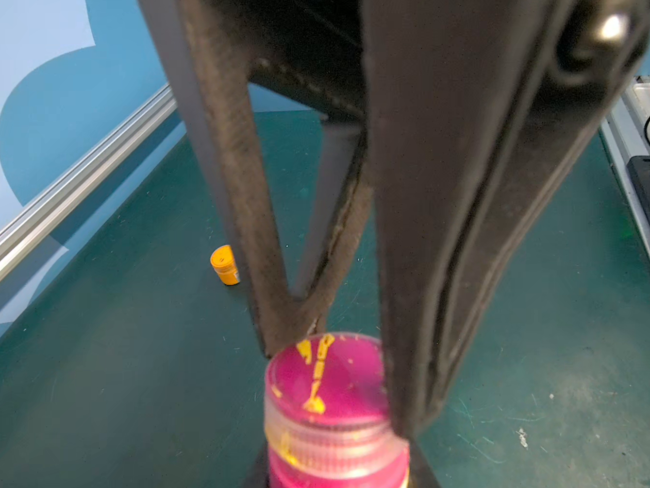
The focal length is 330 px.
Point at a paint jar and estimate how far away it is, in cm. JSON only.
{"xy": [315, 381], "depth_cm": 7.0}
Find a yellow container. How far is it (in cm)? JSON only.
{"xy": [221, 264], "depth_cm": 36.7}
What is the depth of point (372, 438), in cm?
6.2
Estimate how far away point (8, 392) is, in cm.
34.5
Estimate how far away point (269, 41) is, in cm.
6.2
